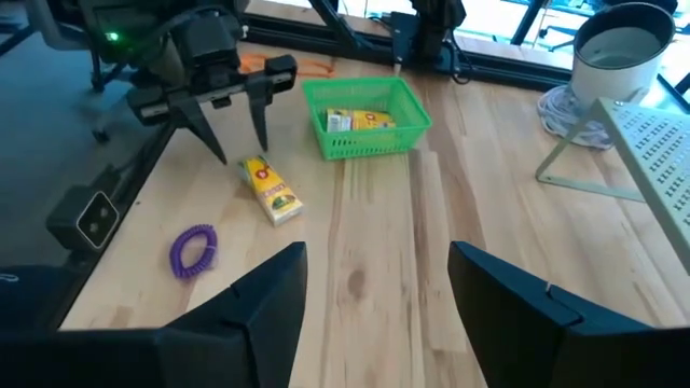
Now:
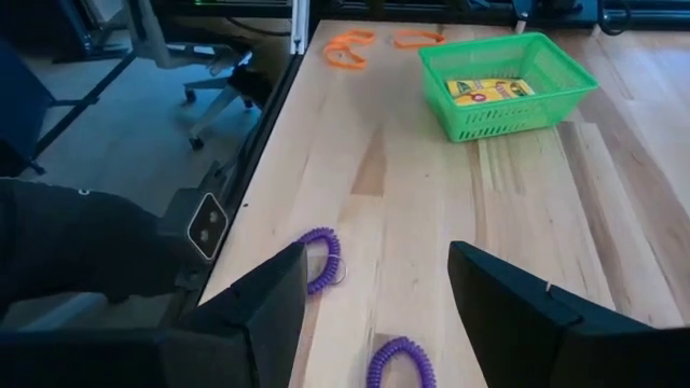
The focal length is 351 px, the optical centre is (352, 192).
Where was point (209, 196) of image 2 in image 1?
[100, 194]
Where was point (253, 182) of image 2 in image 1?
[147, 184]
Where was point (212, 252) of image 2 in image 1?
[101, 242]
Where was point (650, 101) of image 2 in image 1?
[478, 138]
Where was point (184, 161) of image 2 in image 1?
[86, 153]
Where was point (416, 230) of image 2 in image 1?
[283, 228]
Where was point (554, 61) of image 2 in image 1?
[408, 102]
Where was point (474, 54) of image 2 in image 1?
[350, 89]
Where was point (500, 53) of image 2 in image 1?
[371, 90]
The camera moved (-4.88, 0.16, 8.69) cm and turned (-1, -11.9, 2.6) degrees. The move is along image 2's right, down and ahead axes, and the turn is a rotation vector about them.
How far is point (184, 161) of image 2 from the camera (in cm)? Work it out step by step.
In image 1: (86, 153)
Lens distortion: small
With the camera's turn undone = (86, 153) rotated by (1, 11.9, -2.6) degrees = (185, 161)
Disparity in x = 185 - 184 = 1 px, too small to triangulate
Depth ≈ 147.8 cm
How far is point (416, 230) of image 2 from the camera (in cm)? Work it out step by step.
In image 1: (283, 228)
Lens distortion: small
With the camera's turn undone = (283, 228) rotated by (1, 11.9, -2.6) degrees = (358, 223)
Disparity in x = 358 - 416 = -58 px
Pixels from centre = 358 - 352 = 6 px
Depth = (focal length * move right - pixels from centre * move ahead) / disparity = (351 * (-4.88) - 6 * 8.69) / (-58) = (-1712.88 - 52.14) / (-58) = -1765.02 / (-58) = 30.4 cm
